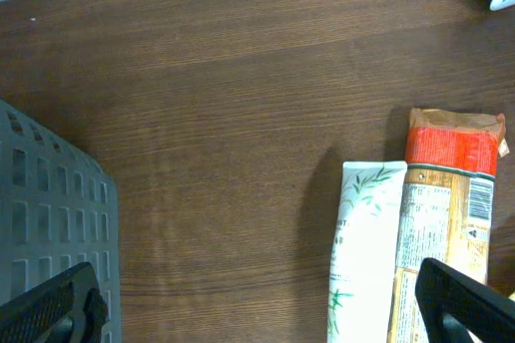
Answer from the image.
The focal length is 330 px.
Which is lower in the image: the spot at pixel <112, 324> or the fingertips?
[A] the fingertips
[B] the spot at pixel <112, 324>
[B]
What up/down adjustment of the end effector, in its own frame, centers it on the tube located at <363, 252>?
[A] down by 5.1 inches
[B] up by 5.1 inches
[A]
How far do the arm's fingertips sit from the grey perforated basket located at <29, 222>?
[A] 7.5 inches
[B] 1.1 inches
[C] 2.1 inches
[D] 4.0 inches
[A]
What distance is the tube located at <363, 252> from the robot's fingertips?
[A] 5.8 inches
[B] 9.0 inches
[B]
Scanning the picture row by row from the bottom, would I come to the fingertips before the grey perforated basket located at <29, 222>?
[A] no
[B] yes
[B]
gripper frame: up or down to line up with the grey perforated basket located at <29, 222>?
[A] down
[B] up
[A]
